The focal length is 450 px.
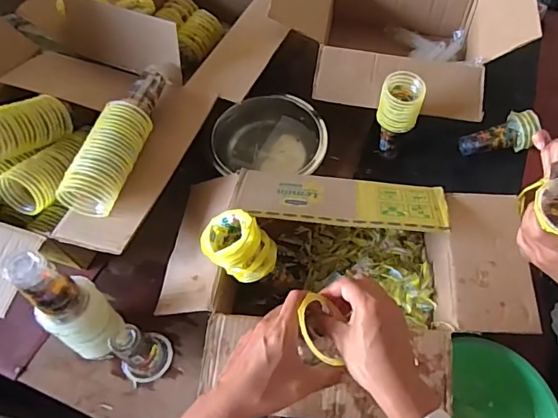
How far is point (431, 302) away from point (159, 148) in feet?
1.655

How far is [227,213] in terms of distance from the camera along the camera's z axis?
2.113ft

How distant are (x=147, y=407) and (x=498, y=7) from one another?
0.987 metres

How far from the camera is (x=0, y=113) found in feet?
2.390

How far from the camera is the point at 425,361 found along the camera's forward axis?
0.599 meters

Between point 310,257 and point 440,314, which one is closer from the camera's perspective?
point 440,314

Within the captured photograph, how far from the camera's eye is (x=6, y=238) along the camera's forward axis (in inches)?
28.51

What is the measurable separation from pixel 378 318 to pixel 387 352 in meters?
0.032

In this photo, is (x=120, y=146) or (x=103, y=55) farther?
(x=103, y=55)

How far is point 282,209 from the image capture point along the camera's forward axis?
66.8 cm

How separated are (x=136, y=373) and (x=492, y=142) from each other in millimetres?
762

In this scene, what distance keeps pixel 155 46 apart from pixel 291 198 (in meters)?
0.372

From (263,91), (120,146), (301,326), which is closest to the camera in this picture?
(301,326)

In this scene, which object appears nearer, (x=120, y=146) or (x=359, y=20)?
(x=120, y=146)

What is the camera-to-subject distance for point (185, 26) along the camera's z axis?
1.026 m

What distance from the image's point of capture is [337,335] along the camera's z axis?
0.450 meters

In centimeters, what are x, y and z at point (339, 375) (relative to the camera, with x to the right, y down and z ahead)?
(6.3, 16.6, 44.8)

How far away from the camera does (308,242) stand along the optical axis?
0.812m

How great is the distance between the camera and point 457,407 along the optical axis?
673 mm

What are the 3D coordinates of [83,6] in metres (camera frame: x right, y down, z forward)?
(-0.334, -0.357, 0.841)

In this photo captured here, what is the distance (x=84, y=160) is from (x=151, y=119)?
0.433 ft

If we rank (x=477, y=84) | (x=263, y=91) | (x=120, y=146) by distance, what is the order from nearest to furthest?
(x=120, y=146), (x=477, y=84), (x=263, y=91)

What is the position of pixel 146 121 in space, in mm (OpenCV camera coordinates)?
(-207, -142, 767)
